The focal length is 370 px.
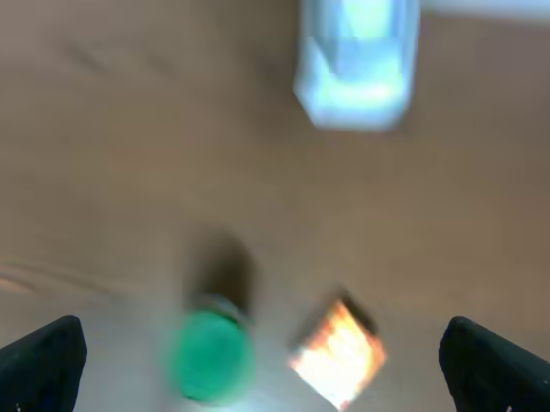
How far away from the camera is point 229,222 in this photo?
378mm

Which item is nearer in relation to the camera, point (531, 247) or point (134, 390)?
point (134, 390)

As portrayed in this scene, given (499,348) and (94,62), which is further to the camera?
(94,62)

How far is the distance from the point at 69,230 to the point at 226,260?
6.30 inches

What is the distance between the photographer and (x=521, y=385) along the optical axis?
67 millimetres

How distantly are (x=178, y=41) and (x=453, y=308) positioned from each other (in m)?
0.404

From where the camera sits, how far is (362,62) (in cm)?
33.6

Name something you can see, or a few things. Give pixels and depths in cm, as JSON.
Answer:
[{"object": "scanner", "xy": [358, 62], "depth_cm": 33.6}]

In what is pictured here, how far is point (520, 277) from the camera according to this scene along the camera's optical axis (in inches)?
15.84

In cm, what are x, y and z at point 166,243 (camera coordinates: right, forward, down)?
(-10.9, 37.0, 3.7)

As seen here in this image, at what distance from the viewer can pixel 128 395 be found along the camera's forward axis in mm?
350

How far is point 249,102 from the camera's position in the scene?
1.295ft

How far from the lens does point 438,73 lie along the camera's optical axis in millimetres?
421

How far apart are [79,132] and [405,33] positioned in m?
0.328

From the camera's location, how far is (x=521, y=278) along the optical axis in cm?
40.3

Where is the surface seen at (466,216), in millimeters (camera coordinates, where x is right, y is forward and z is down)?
(204, 404, 12)

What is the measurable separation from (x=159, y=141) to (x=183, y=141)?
0.025 metres

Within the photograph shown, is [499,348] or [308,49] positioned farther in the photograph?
[308,49]
